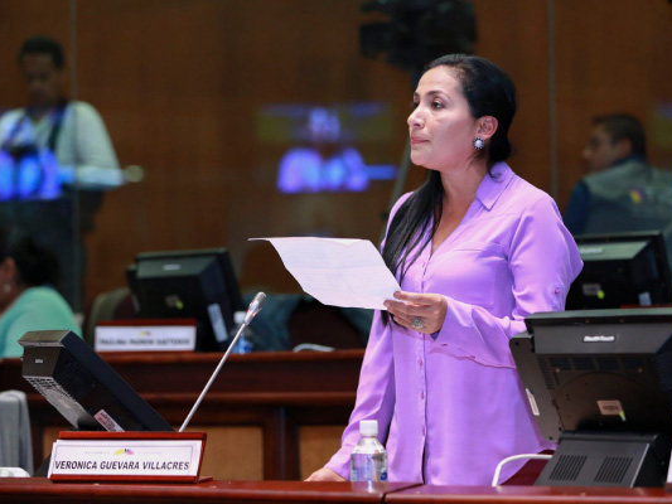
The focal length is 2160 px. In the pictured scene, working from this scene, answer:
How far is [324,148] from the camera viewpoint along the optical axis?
11.9 m

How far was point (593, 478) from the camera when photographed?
3189mm

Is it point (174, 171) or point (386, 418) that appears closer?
point (386, 418)

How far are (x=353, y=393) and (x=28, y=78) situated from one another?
21.1 feet

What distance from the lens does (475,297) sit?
3.91 metres

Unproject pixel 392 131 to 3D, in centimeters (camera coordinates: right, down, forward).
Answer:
(31, -65, 1169)

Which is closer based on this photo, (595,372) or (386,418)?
(595,372)

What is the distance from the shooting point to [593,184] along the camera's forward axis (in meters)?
10.8

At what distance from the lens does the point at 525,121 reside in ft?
36.4

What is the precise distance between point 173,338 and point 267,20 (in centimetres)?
526

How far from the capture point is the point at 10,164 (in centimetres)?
1204

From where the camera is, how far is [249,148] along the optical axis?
12.0 m

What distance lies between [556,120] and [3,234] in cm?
316

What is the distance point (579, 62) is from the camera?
11.0m

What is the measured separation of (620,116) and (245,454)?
5063 millimetres

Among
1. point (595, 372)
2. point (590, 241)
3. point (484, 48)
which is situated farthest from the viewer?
point (484, 48)

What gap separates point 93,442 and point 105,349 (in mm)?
3676

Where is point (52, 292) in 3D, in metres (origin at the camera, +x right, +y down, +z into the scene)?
(-1.09, 0.16, 8.33)

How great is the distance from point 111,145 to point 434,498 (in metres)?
9.33

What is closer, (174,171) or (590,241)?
(590,241)

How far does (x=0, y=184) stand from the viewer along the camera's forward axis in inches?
476

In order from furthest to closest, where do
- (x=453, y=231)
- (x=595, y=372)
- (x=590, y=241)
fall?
(x=590, y=241) > (x=453, y=231) > (x=595, y=372)

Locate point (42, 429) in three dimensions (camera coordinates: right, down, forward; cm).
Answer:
(-89, 54, 654)
